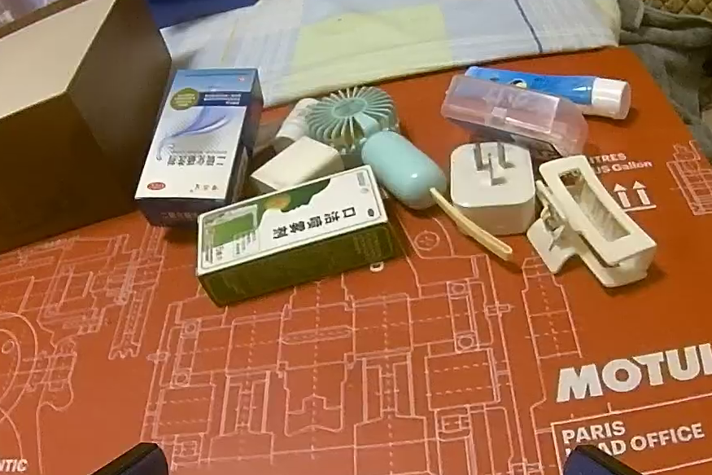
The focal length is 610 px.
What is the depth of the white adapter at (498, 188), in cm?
36.2
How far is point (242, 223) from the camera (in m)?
0.365
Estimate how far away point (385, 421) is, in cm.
29.7
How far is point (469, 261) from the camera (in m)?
0.350
